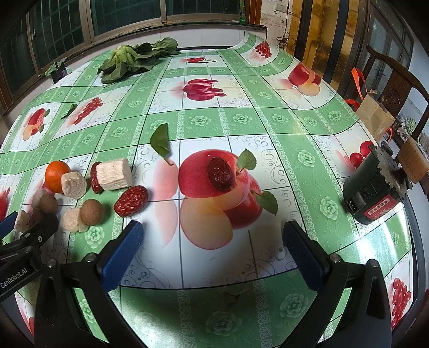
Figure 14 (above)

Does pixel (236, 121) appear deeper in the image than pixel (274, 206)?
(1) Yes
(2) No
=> (1)
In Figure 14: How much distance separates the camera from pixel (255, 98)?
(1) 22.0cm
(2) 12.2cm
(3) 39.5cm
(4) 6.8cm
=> (1)
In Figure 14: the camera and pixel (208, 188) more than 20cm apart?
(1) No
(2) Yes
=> (1)
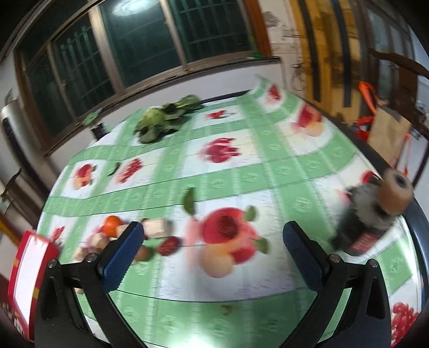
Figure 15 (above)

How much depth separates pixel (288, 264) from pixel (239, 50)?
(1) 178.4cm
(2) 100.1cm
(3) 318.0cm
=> (2)
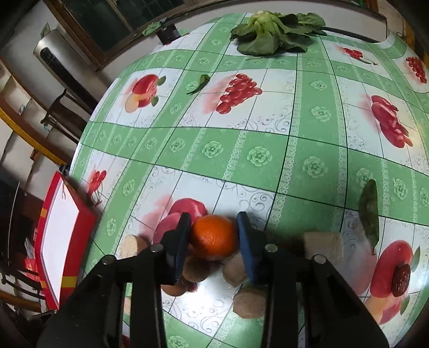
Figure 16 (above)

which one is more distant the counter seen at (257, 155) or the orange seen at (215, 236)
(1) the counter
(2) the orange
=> (1)
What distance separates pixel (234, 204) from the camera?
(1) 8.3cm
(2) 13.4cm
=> (2)
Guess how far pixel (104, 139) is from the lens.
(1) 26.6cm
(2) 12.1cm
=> (1)
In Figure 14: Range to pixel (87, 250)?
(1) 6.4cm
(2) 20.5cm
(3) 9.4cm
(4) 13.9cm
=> (3)
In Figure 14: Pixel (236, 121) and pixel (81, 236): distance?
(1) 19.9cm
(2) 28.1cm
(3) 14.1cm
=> (1)
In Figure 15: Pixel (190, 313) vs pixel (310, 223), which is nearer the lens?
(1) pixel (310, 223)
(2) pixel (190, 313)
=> (2)
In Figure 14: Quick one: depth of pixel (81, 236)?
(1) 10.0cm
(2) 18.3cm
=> (1)
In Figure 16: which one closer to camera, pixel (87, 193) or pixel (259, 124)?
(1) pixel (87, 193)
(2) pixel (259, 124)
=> (2)
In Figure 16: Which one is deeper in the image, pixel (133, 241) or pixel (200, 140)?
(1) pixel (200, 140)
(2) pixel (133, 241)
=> (1)
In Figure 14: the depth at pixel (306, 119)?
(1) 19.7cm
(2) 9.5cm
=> (1)
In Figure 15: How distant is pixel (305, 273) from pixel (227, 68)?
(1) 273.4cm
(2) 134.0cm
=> (2)
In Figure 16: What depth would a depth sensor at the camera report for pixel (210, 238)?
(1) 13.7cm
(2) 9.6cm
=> (2)
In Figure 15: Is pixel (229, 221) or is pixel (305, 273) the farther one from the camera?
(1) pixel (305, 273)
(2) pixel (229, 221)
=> (2)
